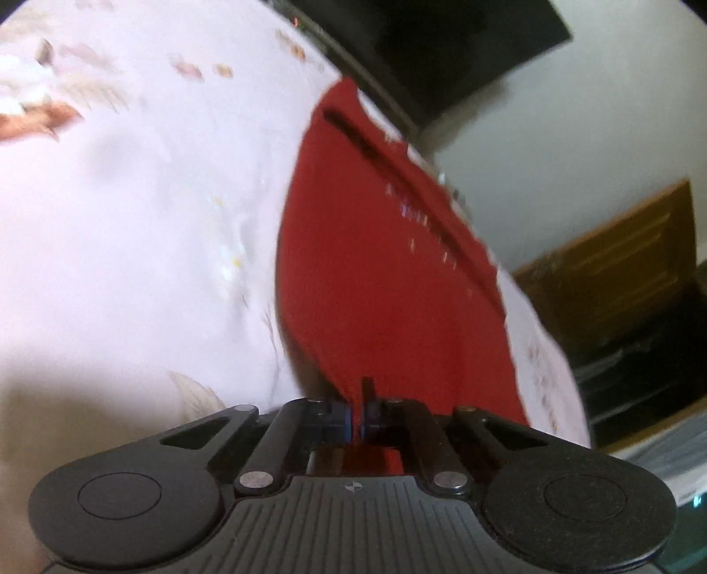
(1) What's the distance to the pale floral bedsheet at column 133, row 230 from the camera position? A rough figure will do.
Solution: 0.11 metres
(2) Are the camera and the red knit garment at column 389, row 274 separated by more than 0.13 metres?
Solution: yes
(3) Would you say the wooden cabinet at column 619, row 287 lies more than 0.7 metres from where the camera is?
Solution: yes
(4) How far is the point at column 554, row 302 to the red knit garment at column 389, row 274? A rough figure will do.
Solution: 1.68 metres
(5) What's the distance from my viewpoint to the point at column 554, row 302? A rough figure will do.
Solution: 1.54 metres
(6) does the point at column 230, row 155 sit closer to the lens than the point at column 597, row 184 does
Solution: yes
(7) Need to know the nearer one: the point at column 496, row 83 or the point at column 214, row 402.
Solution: the point at column 214, row 402
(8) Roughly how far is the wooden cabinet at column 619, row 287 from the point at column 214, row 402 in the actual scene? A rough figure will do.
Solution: 2.02 metres
